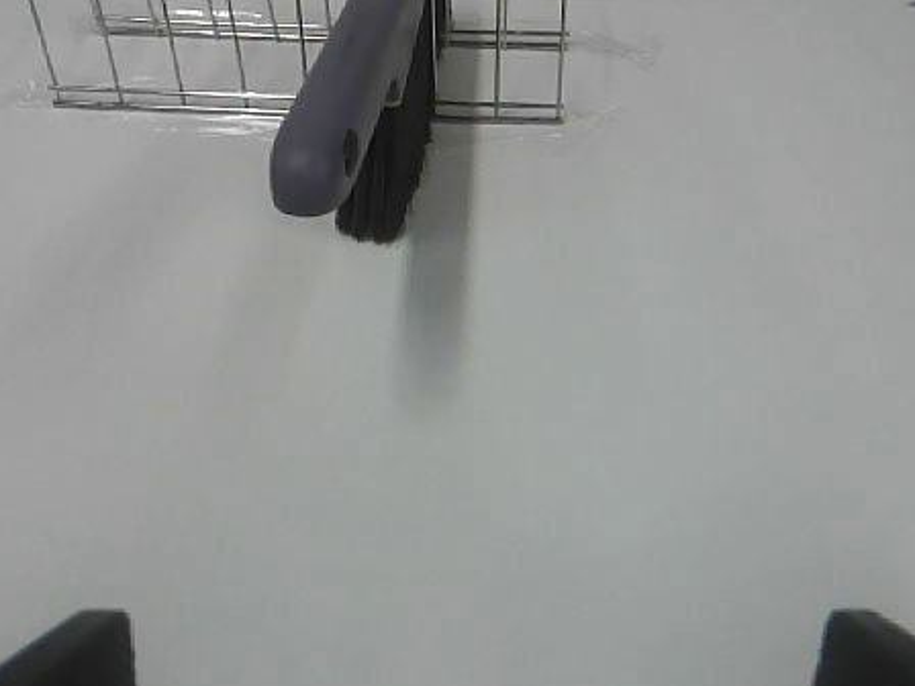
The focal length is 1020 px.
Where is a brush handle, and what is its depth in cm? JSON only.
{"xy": [358, 76], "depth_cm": 39.4}
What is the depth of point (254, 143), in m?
0.574
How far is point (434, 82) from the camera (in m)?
0.581
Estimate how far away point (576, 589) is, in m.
0.390
